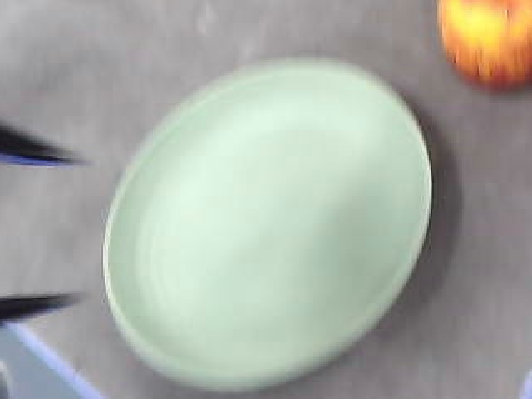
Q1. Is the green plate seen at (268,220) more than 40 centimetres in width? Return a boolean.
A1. False

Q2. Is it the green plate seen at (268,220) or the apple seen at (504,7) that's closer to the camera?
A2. The apple is closer to the camera.

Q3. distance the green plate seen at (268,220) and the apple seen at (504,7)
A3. Straight line: 173 millimetres.

